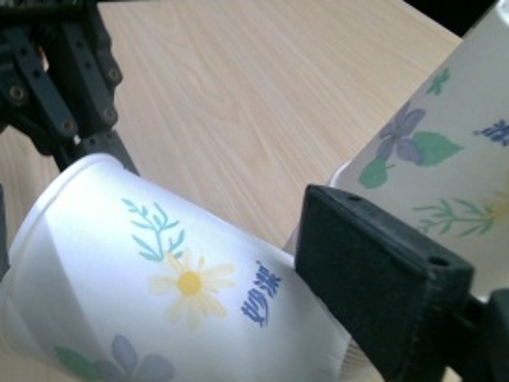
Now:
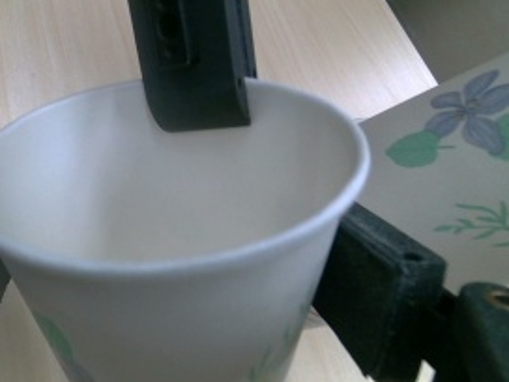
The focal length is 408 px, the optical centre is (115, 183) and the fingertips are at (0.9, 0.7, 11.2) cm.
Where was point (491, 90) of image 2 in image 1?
[406, 117]
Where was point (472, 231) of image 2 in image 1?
[435, 227]
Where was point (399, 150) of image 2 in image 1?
[365, 177]
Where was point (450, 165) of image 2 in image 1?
[397, 180]
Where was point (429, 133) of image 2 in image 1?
[379, 159]
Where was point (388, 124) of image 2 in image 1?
[358, 159]
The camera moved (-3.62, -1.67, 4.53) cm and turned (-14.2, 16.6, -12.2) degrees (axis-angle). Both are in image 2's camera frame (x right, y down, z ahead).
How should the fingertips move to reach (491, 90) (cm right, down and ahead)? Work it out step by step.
In image 1: (406, 117)
Lens distortion: small
With the camera's turn undone = (406, 117) rotated by (14.2, -16.6, 12.2) degrees = (281, 72)
Parallax in x = 281 - 491 = -210 px
Pixels from centre = 281 - 115 = 166 px
Depth = (focal length · move right - pixels from centre · move ahead) / parallax = (408 · (-3.62) - 166 · 4.53) / (-210) = (-1476.96 - 751.98) / (-210) = -2228.94 / (-210) = 10.6 cm
Right of the camera = (x - centre x) · depth / focal length = (491 - 115) · 10.6 / 408 = 9.8 cm
Down from the camera = (y - centre y) · depth / focal length = (90 - 183) · 10.6 / 408 = -2.4 cm
Offset = (right, down, depth) - fingertips = (9.8, -2.4, 10.6) - (0.9, 0.7, 11.2) = (8.9, -3.1, -0.6) cm
Between the fingers? no
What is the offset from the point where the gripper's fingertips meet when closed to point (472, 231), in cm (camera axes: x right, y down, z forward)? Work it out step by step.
In image 1: (435, 227)
Lens distortion: small
With the camera's turn undone = (435, 227) rotated by (14.2, -16.6, 12.2) degrees = (270, 171)
Parallax in x = 270 - 472 = -202 px
Pixels from centre = 270 - 115 = 155 px
Depth = (focal length · move right - pixels from centre · move ahead) / parallax = (408 · (-3.62) - 155 · 4.53) / (-202) = (-1476.96 - 702.15) / (-202) = -2179.11 / (-202) = 10.8 cm
Right of the camera ≈ 9.6 cm
Down from the camera ≈ 1.3 cm
Offset = (right, down, depth) - fingertips = (9.6, 1.3, 10.8) - (0.9, 0.7, 11.2) = (8.7, 0.6, -0.4) cm
Between the fingers? no
